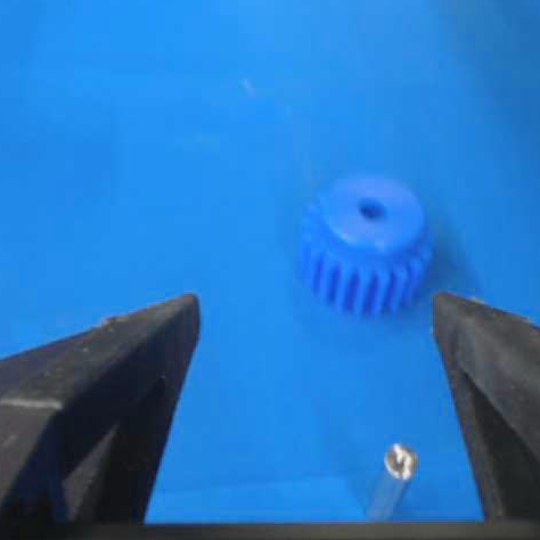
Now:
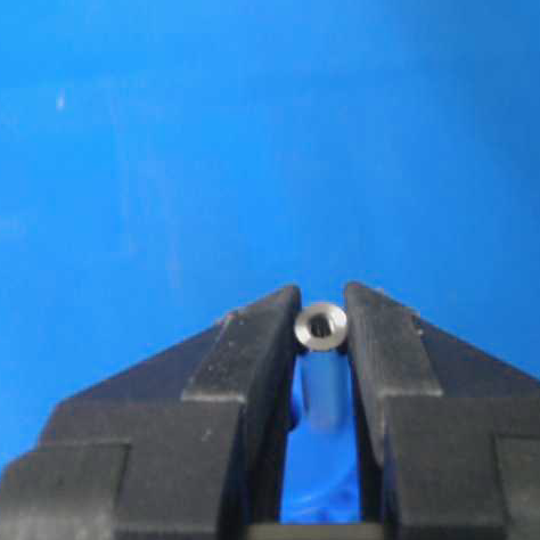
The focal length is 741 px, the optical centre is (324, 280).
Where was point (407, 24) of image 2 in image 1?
[459, 67]
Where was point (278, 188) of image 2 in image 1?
[371, 143]
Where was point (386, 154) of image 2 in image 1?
[441, 132]
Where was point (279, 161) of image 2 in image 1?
[372, 129]
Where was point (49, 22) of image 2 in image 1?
[235, 48]
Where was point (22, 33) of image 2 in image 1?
[219, 52]
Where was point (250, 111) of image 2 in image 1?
[355, 103]
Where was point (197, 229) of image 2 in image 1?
[320, 158]
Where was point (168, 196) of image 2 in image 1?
[303, 140]
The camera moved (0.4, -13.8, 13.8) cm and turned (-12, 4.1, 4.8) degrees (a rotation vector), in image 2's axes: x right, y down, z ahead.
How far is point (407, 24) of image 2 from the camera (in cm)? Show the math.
Same point in image 1: (459, 67)
Lens distortion: small
Corrected for the turn = (459, 67) rotated by (12, -4.1, -4.8) degrees = (388, -121)
Shift in y = -121 - 24 = -145 px
Pixels from centre = -121 - 280 = -401 px
Depth = (focal length * move down - pixels from centre * move ahead) / shift = (741 * (-13.8) - (-401) * 13.8) / (-145) = (-10225.8 - (-5533.8)) / (-145) = -4692 / (-145) = 32.4 cm
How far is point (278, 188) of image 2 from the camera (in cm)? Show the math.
Same point in image 1: (371, 143)
Lens distortion: small
Corrected for the turn = (371, 143) rotated by (12, -4.1, -4.8) degrees = (300, -28)
Shift in y = -28 - 188 = -216 px
Pixels from centre = -28 - 280 = -308 px
Depth = (focal length * move down - pixels from centre * move ahead) / shift = (741 * (-13.8) - (-308) * 13.8) / (-216) = (-10225.8 - (-4250.4)) / (-216) = -5975.4 / (-216) = 27.7 cm
